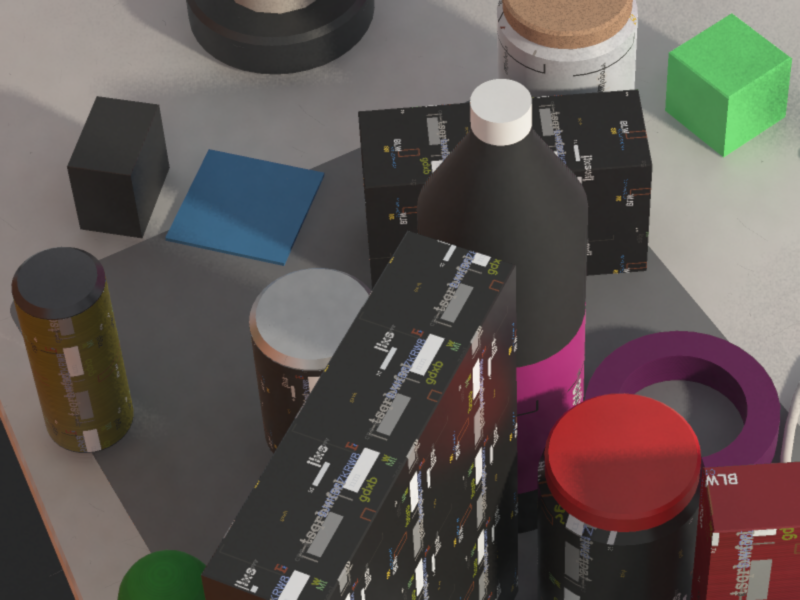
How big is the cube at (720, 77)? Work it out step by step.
True size ≈ 8.4 cm
Opposite edges: (680, 46), (776, 122)
Size in pixels = √((776 − 680)² + (122 − 46)²) = 122 px
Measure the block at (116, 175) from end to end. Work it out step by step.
True size ≈ 8.6 cm
Opposite edges: (108, 233), (128, 100)
Size in pixels = √((128 − 108)² + (233 − 100)²) = 134 px
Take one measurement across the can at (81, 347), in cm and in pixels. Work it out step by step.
True size ≈ 5.2 cm
Opposite edges: (29, 361), (118, 338)
Size in pixels = √((118 − 29)² + (361 − 338)²) = 92 px
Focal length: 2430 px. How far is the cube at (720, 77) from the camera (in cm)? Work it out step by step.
Depth = focal length × true size / size in pixels = 2430 × 8.4 / 122 = 167.3 cm
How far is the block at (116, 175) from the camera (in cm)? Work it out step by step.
Depth = focal length × true size / size in pixels = 2430 × 8.6 / 134 = 156.0 cm
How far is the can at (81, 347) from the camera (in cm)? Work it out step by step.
Depth = focal length × true size / size in pixels = 2430 × 5.2 / 92 = 137.3 cm
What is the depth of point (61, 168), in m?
1.598
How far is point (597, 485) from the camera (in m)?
1.241
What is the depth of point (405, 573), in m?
1.139
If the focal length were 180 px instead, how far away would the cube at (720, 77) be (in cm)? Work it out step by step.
Depth = focal length × true size / size in pixels = 180 × 8.4 / 122 = 12.4 cm
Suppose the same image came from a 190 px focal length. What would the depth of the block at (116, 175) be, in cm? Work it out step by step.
Depth = focal length × true size / size in pixels = 190 × 8.6 / 134 = 12.2 cm
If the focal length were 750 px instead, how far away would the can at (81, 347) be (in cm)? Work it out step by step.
Depth = focal length × true size / size in pixels = 750 × 5.2 / 92 = 42.4 cm
